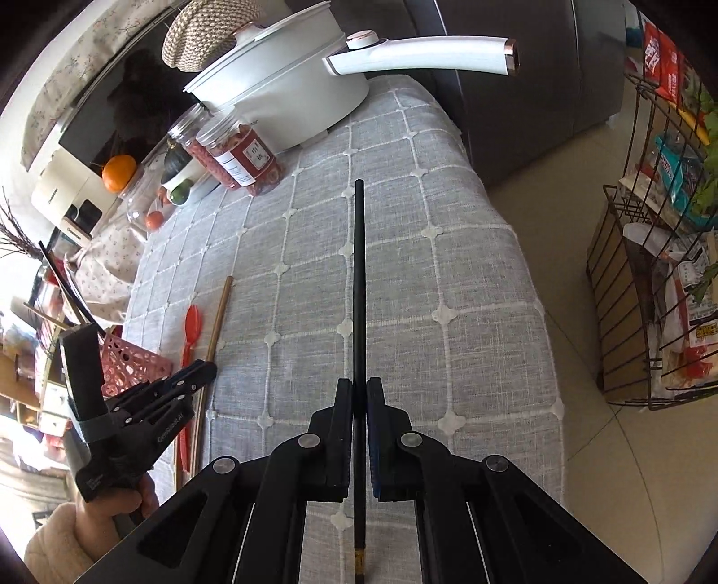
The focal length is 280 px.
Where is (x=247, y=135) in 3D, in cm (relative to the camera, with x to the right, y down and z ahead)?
(-13.0, -20.8, 25.0)

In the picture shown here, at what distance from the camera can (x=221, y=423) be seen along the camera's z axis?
0.727 ft

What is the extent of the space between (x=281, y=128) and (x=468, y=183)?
24.2cm

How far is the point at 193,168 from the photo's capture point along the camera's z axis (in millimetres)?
330

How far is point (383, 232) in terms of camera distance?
22.5cm

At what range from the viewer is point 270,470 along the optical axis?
0.061 meters

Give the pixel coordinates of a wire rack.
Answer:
(650,269)

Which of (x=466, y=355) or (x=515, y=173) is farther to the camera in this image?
(x=515, y=173)

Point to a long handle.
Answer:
(441, 55)

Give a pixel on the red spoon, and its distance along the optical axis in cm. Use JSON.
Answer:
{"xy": [192, 327], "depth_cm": 27.8}

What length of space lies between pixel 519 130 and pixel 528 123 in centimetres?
3.4

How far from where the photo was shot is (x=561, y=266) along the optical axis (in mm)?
432

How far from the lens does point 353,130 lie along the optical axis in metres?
0.297

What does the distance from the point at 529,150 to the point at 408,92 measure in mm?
366

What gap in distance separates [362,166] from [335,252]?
11.0 cm

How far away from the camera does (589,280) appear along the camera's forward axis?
15.57 inches

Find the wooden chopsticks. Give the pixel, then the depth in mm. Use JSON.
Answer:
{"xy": [220, 314], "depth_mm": 269}

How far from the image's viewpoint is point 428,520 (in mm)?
47

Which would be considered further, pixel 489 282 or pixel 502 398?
pixel 489 282

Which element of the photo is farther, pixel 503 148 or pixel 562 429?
pixel 503 148

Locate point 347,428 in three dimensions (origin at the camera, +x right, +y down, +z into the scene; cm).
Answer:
(-0.4, 3.5, 8.2)
